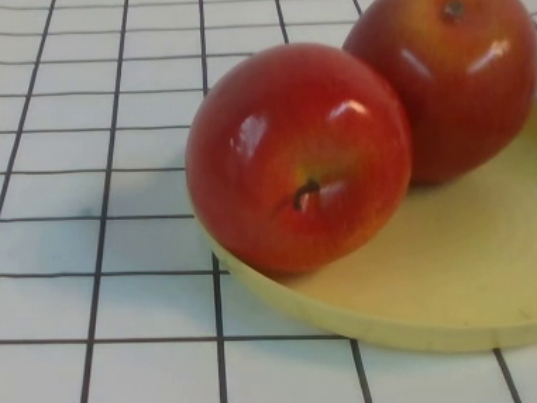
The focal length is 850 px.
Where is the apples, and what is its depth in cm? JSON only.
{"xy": [298, 154], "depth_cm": 28.9}
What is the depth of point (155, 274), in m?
0.346
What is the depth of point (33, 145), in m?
0.430
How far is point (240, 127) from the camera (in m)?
0.293
